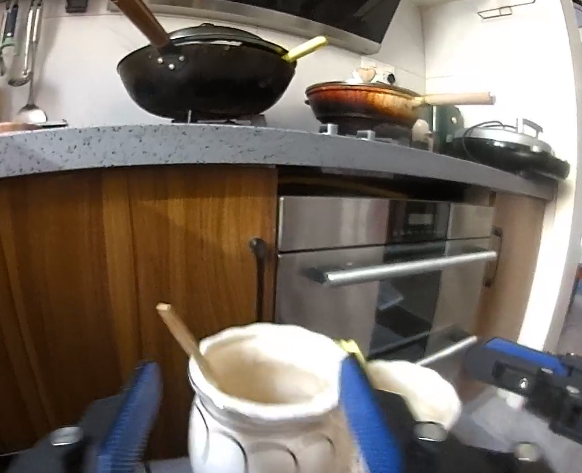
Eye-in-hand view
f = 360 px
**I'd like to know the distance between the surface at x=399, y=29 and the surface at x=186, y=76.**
Roughly 1124 mm.

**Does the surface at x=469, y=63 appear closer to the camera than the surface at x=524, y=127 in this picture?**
No.

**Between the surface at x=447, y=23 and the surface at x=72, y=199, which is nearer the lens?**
The surface at x=72, y=199.

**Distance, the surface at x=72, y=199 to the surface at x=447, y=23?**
Roughly 1517 mm.

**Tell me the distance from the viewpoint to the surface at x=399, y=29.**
Roughly 1250 mm.

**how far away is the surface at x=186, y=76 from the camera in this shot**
Roughly 530 mm.

